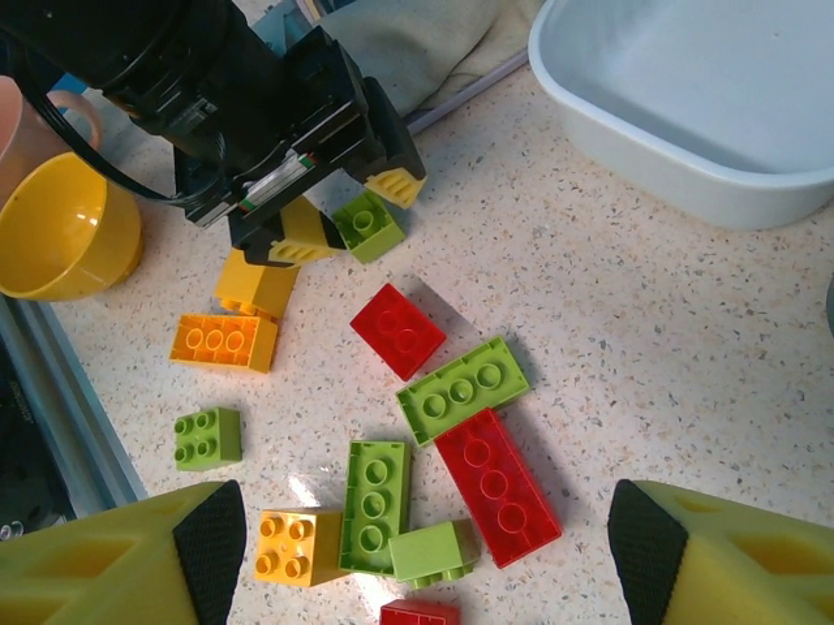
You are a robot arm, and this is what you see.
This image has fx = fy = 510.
The gripper must shift which way to line up with the yellow bowl @ x=65, y=235, left or right? Answer in a sentence.
=> Pretty sure it's left.
The gripper must shift which way to line up with the green brick @ x=369, y=224, left or right? Answer in a sentence.
=> Pretty sure it's left.
The gripper must shift which way to line up with the white tray @ x=704, y=143, left or right? Answer in a sentence.
=> Pretty sure it's right.
Which way in the onboard image, up or down, gets the tool pointing at the white tray @ x=704, y=143? Answer in a sentence.
=> Go up.
